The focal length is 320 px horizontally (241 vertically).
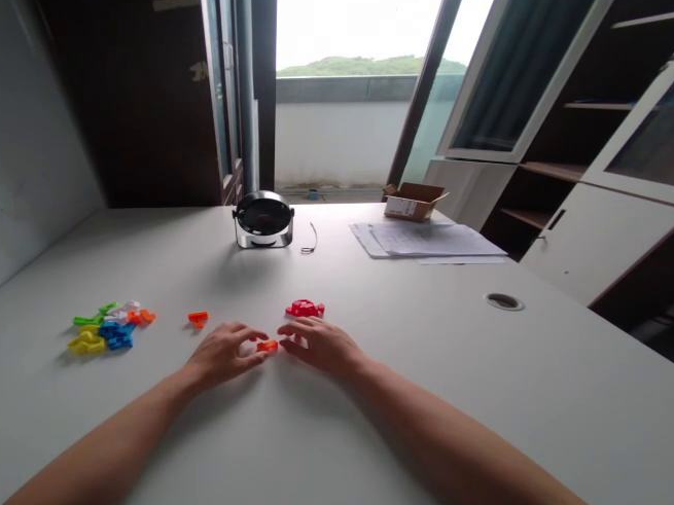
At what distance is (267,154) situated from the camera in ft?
6.373

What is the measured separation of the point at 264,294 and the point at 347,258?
0.853ft

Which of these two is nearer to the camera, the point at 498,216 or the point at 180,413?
the point at 180,413

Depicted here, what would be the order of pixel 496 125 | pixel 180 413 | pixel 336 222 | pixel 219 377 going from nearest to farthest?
pixel 180 413
pixel 219 377
pixel 336 222
pixel 496 125

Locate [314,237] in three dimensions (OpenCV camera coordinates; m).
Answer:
(-0.068, -0.054, 0.923)

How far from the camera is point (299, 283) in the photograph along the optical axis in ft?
2.351

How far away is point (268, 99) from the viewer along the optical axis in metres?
1.811

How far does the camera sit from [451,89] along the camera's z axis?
2.036 metres

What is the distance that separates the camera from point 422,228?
104.3cm

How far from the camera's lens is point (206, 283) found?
0.666 metres

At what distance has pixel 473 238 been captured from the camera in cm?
101.5

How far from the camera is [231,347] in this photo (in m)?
0.425

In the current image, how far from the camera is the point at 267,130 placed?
193.8 cm

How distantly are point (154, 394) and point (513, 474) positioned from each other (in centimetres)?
37.5

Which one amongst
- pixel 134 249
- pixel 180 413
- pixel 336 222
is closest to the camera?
pixel 180 413

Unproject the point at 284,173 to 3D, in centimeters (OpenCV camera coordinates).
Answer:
(-52.5, -102.0, 317.9)

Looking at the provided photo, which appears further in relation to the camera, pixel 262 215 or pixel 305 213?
pixel 305 213

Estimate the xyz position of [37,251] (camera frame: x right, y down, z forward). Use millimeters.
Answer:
(-776, -9, 686)

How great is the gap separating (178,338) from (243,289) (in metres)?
0.206

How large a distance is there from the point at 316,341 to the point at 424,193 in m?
0.828

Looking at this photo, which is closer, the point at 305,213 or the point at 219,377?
the point at 219,377

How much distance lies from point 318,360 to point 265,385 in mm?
89

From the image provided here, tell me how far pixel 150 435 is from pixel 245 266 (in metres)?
0.505
